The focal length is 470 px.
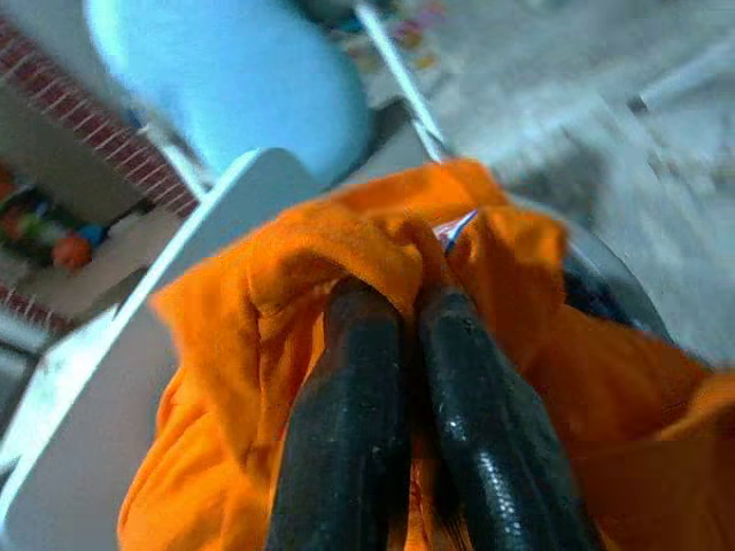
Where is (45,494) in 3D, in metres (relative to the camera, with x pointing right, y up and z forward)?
(-0.235, -0.153, 0.332)

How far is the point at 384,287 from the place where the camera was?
79mm

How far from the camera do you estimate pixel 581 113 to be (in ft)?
3.759

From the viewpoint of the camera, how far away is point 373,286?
7.9cm

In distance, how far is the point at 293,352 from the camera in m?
0.099

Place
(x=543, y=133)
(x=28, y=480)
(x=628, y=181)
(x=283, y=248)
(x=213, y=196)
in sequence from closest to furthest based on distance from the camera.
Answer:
(x=283, y=248) → (x=28, y=480) → (x=213, y=196) → (x=628, y=181) → (x=543, y=133)

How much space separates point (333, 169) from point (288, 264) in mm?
685

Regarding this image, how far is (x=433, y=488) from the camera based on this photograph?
2.71 inches

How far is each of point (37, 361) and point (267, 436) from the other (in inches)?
45.79

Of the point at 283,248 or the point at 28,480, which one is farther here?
the point at 28,480

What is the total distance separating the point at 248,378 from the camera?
0.099 m

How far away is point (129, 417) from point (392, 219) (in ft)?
1.170

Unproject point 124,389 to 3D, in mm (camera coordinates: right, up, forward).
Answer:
(-195, -87, 363)

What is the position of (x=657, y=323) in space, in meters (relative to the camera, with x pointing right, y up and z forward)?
(0.127, -0.020, 0.208)

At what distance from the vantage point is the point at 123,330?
1.186 ft

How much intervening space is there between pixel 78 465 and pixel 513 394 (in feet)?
1.277

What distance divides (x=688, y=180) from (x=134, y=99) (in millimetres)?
1009

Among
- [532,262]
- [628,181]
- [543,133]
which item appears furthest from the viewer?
[543,133]

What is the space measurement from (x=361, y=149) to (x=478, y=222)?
25.95 inches

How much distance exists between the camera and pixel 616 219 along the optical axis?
0.935 metres

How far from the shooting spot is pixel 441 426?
0.062 m

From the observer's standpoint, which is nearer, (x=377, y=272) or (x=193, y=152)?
(x=377, y=272)

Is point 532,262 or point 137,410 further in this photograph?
point 137,410
